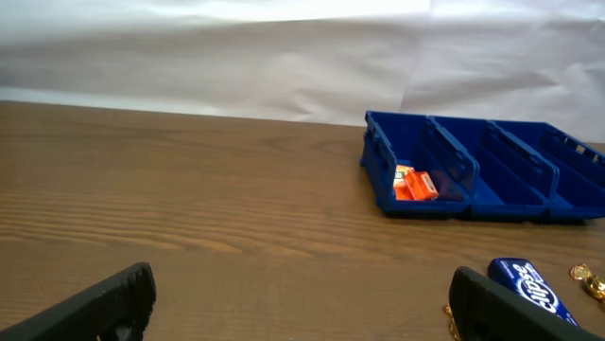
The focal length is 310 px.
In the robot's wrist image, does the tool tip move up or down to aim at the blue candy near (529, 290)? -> Down
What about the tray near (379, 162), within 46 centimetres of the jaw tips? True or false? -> True
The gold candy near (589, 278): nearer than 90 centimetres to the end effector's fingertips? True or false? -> True
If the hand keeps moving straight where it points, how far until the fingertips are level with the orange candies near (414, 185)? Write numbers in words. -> Twenty-eight centimetres
